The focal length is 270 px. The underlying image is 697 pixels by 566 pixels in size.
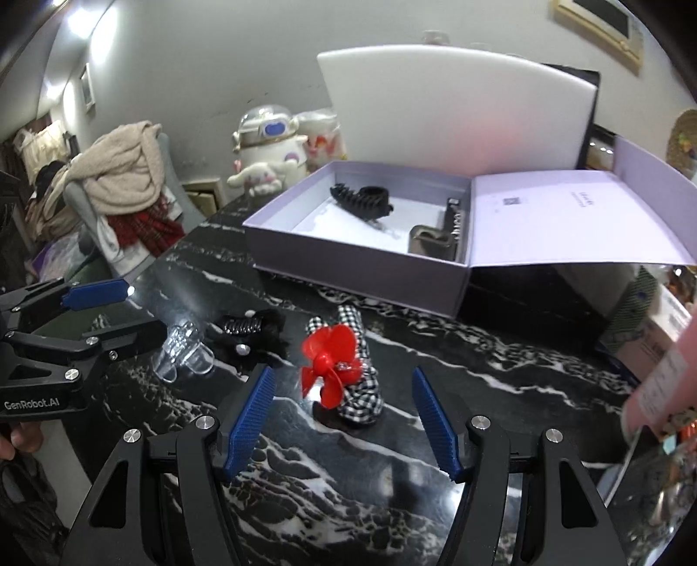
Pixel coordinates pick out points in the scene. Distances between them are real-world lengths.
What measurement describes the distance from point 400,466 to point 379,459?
0.014 meters

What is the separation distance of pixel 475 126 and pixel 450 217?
0.129 m

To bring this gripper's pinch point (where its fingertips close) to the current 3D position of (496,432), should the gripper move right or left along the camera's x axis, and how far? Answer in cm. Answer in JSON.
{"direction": "right", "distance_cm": 4.7}

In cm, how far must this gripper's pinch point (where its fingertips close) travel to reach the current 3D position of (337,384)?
1.9

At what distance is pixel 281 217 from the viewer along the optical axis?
31.4 centimetres

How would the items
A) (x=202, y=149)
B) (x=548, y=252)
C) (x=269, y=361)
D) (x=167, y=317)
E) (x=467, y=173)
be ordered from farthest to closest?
(x=202, y=149)
(x=467, y=173)
(x=167, y=317)
(x=269, y=361)
(x=548, y=252)

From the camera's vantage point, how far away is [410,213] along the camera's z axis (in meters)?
0.354

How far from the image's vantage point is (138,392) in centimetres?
18.4

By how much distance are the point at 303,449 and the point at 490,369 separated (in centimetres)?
15.1

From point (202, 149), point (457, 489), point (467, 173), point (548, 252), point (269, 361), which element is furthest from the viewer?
point (202, 149)

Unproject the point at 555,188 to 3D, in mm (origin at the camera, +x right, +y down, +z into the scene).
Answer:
(235, -120, 210)

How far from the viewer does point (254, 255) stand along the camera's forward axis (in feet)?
0.932

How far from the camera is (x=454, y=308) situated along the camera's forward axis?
0.706 feet

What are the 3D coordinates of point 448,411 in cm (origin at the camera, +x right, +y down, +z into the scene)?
(3.6, 3.9, 8.1)

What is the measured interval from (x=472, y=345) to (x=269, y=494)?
0.622 ft

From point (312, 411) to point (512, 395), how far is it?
151mm

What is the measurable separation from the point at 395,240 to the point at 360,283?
0.310 feet

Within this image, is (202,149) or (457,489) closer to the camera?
(457,489)

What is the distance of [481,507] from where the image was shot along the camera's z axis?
0.138 feet

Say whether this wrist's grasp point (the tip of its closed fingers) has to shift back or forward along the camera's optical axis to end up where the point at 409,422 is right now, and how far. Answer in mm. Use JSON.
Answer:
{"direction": "forward", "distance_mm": 35}

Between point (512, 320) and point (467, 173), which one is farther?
point (467, 173)

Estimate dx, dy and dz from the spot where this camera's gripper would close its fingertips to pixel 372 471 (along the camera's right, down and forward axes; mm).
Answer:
(17, 72, 13)

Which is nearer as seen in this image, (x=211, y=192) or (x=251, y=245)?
(x=251, y=245)

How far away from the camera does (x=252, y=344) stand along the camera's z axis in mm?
199

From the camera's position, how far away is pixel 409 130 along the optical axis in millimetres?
299

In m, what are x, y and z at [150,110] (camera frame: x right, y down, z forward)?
(-0.857, -0.833, 0.737)

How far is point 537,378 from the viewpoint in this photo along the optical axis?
0.558ft
